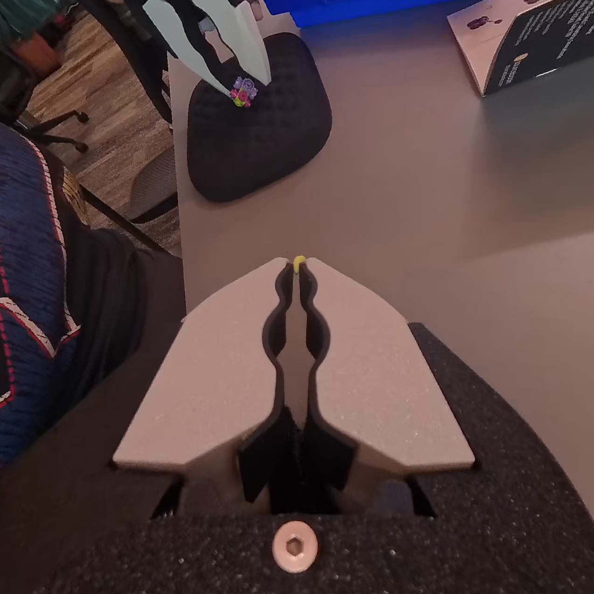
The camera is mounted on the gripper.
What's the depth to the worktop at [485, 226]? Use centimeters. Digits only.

19.2

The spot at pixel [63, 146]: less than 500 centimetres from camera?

yes

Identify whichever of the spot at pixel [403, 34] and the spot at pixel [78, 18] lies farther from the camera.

spot at pixel [78, 18]

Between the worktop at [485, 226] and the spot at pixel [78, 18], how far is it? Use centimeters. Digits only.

542.9

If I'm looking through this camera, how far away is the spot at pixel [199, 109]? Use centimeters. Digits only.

34.2

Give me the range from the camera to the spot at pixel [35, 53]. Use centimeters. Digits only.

339.3

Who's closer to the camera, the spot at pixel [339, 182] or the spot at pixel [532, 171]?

spot at pixel [532, 171]

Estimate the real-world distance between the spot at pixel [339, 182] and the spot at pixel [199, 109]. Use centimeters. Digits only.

17.6

